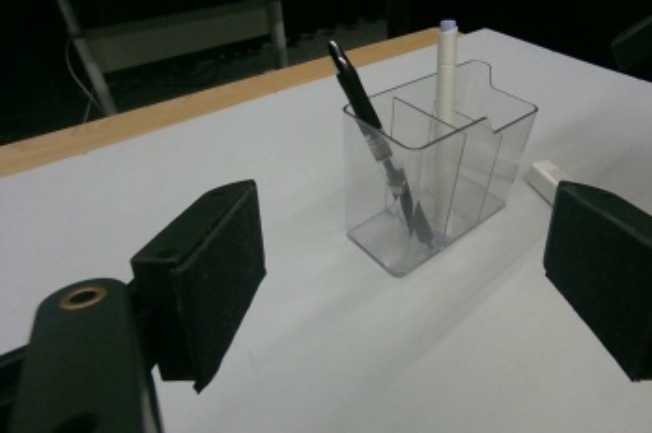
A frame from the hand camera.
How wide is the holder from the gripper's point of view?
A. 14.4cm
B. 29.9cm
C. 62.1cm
A.
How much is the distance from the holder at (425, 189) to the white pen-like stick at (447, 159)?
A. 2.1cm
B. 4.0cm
A.
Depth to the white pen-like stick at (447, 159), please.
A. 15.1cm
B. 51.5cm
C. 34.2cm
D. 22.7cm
D.
